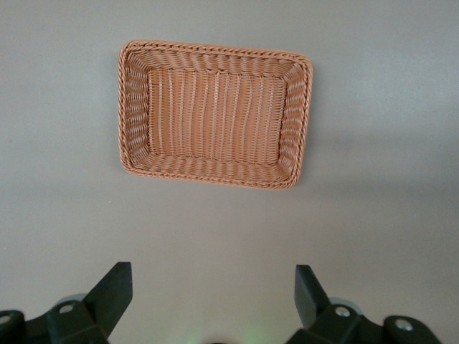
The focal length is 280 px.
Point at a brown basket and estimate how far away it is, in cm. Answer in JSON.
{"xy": [212, 114], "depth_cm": 55.9}
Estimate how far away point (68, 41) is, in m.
0.545
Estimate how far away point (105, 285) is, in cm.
12.4
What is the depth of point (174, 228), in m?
0.622
